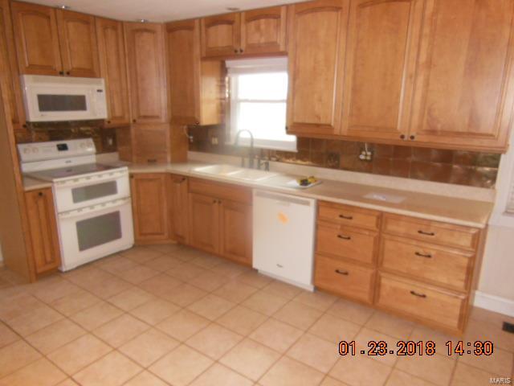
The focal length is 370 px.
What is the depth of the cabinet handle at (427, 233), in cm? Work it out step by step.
Endpoints: (417, 231), (435, 234)
Actual span ≈ 12.6 cm
Span in pixels = √((435 - 417)² + (234 - 231)²) = 18 px
Distance = focal length × actual span / span in pixels = 370 × 12.6 / 18 = 259.0 cm
